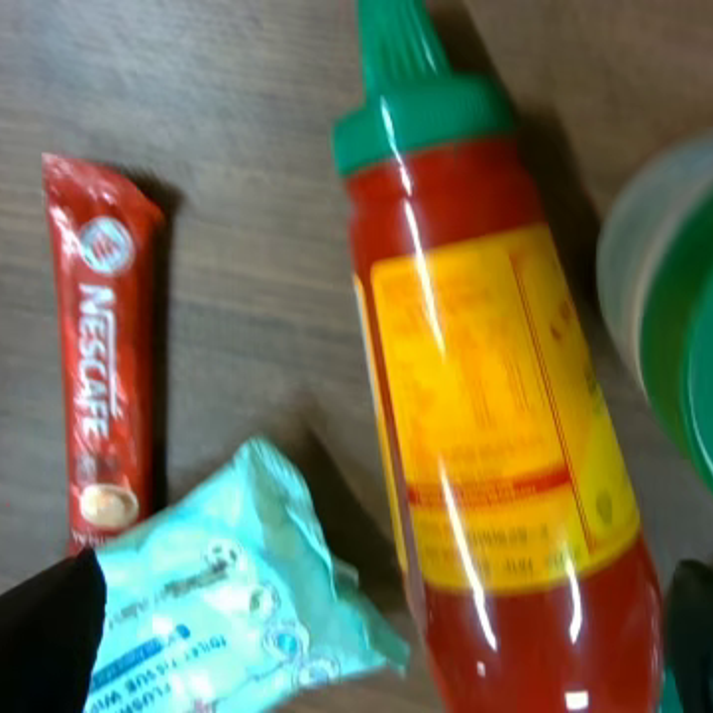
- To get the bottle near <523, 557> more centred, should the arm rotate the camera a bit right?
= yes
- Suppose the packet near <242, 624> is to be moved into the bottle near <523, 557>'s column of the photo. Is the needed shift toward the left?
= no
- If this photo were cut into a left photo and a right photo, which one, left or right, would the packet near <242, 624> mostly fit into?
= left
